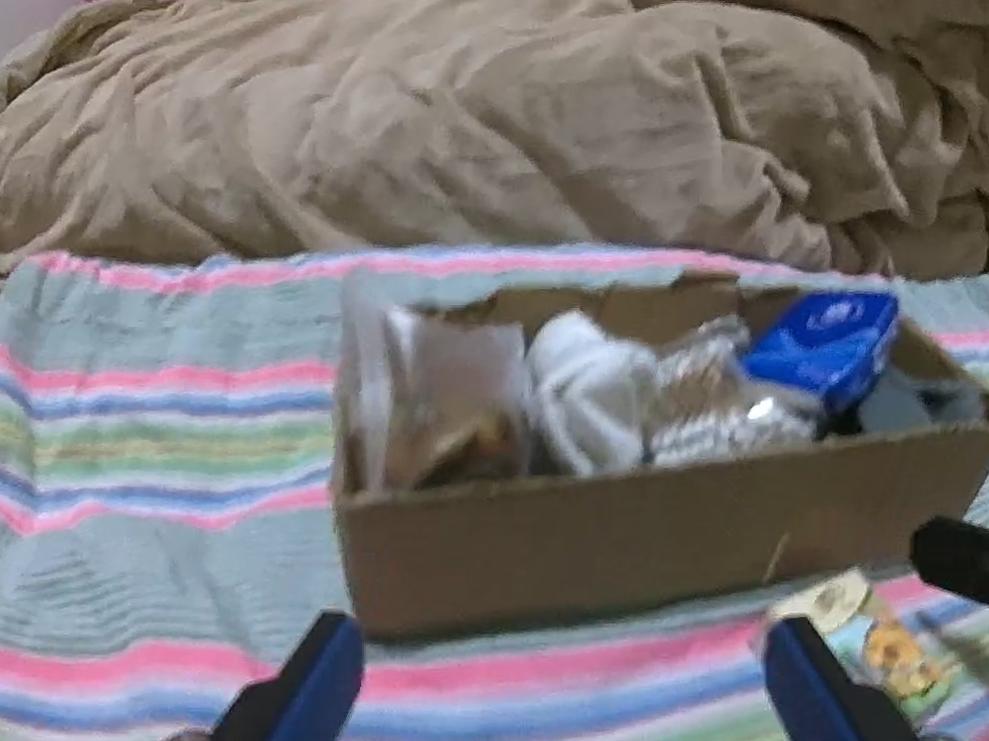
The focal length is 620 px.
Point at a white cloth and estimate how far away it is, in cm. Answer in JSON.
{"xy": [593, 382], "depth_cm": 19.2}
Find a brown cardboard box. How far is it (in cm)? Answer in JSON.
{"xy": [538, 546], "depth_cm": 17.4}
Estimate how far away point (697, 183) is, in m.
0.383
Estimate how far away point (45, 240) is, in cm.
34.9
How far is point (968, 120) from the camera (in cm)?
38.1
